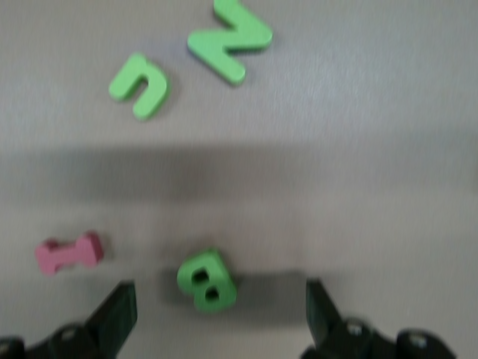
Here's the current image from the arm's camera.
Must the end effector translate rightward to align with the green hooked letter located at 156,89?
No.
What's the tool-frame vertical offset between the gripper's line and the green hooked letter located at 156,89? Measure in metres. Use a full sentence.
To bring the jaws onto the green hooked letter located at 156,89 vertically in the wrist view, the gripper should travel 0.105m up.
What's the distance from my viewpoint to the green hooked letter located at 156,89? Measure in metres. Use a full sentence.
The range from the camera to the green hooked letter located at 156,89 is 0.136m.
